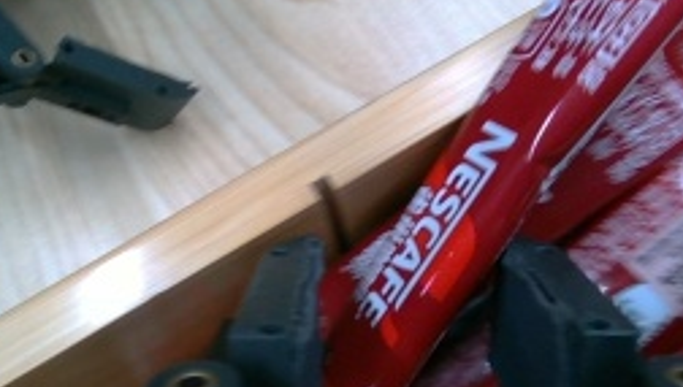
> Please compare pixel (155, 250) and pixel (266, 369) and say which is nearer to the camera.
pixel (266, 369)
> does the red Nescafe stick sachet seen at (543, 90) sit closer to the lens than pixel (201, 74) does
Yes.
> Okay, how far behind pixel (537, 385) does pixel (421, 90) sit? In inches, please.
1.3
> How far from the camera would you say pixel (234, 128) is? In inches, please.
7.7
> distance camera pixel (432, 60)
In inches, please.
7.8
> Pixel (421, 90) and the red Nescafe stick sachet seen at (543, 90): distance? In inches, please.
1.1
